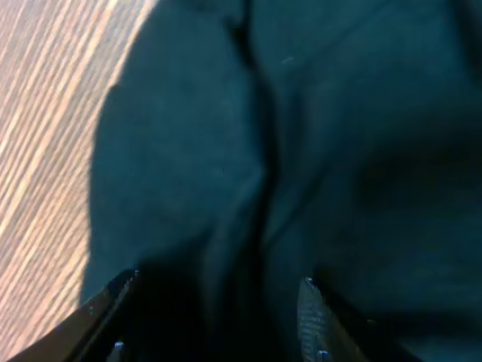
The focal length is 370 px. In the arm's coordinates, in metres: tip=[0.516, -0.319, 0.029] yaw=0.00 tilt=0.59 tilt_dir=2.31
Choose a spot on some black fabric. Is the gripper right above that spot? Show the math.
Black fabric: at (339, 135)
Spot straight below the gripper: (247, 267)
Gap right in the picture ≈ 0.026 m
Gap up in the picture ≈ 0.040 m
Picture right, in the arm's axes = (cos(yaw), sin(yaw)) = (cos(0.00), sin(0.00)) = (1.000, 0.000)
Picture up, in the arm's axes = (-sin(yaw), cos(yaw)) = (0.000, 1.000)
Move = gap right * picture right + gap up * picture up = 0.026 * (1.000, 0.000) + 0.040 * (0.000, 1.000) = (0.026, 0.040) m
New position = tip + move = (0.516, -0.319) + (0.026, 0.040) = (0.542, -0.279) m
Length of the move = sqrt(0.026^2 + 0.040^2) = 0.048 m
Lined up (within 0.02 m)? 0.048 >= 0.02, so no
